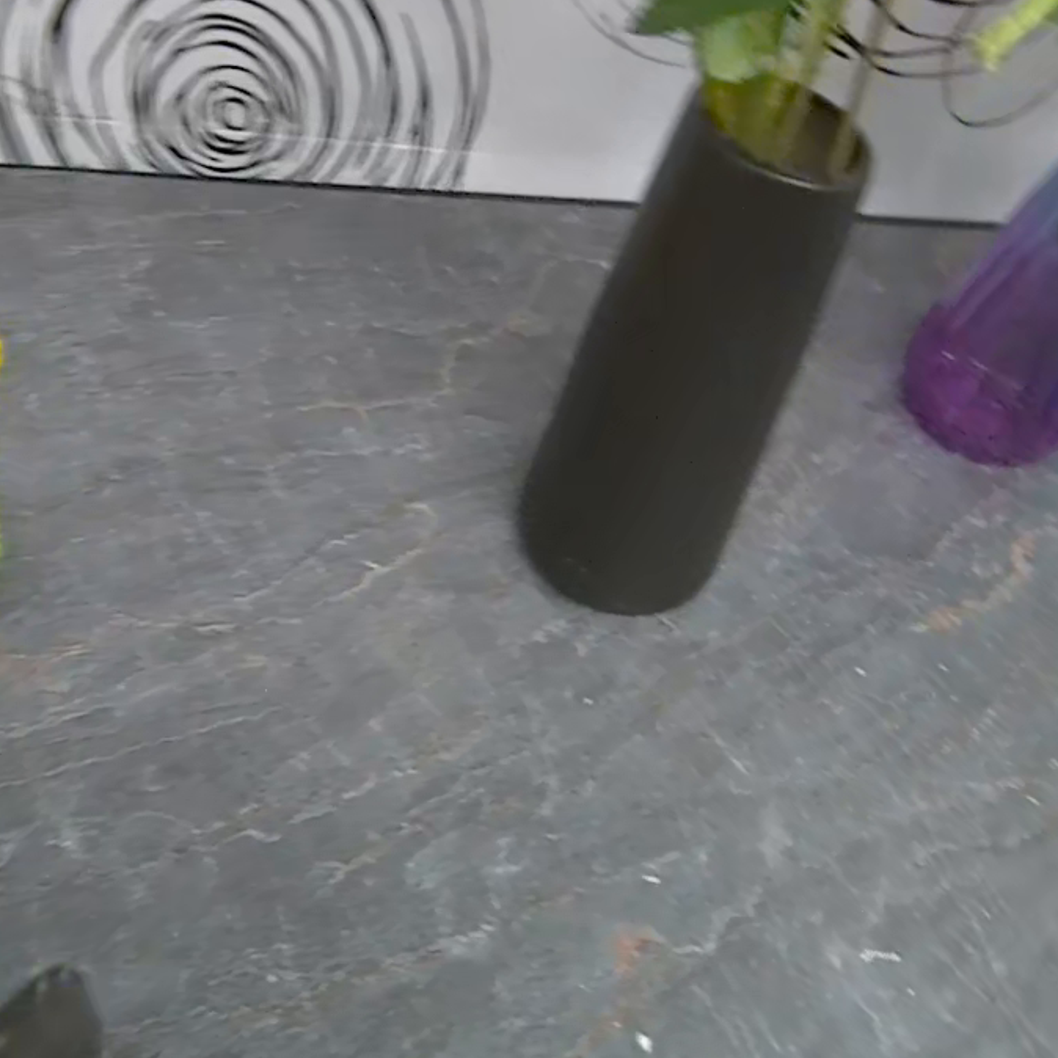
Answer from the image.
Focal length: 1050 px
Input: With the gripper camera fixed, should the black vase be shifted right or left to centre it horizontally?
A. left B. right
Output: A.
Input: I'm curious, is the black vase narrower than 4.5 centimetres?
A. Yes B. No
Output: B.
